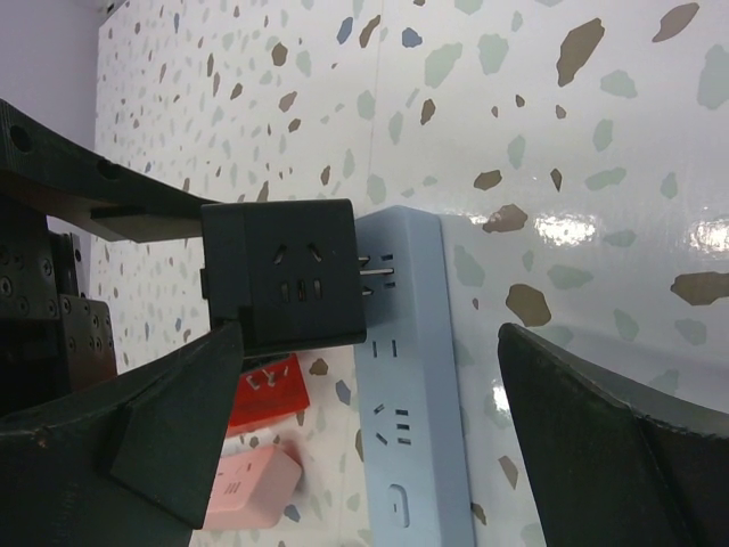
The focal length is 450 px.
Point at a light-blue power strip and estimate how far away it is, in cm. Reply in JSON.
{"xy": [416, 410], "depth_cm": 19.5}
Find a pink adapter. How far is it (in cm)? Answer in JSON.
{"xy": [245, 490], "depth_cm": 27.4}
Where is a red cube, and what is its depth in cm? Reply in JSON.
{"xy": [267, 393], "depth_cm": 27.6}
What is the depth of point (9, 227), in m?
0.14
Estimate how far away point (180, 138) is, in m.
0.44
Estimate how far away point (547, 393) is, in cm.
10.6
